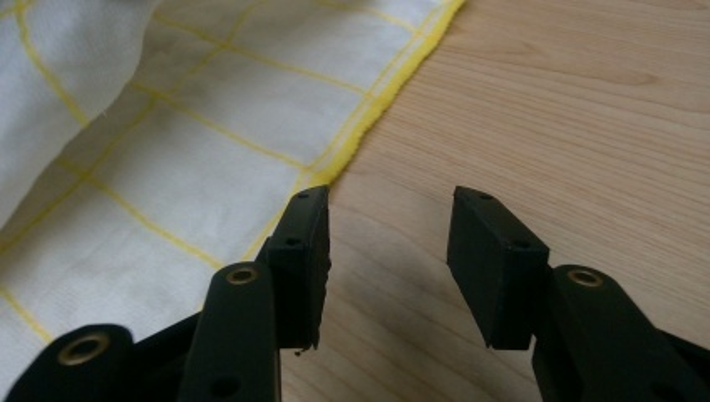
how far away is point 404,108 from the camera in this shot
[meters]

The camera is 0.155 m from point 404,108.

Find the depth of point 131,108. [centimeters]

I'd estimate 17.0 cm.

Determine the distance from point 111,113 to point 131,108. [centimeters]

approx 1.0 cm

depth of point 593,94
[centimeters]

That's 14.9 cm.

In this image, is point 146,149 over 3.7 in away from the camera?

Yes

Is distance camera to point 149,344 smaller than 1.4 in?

No

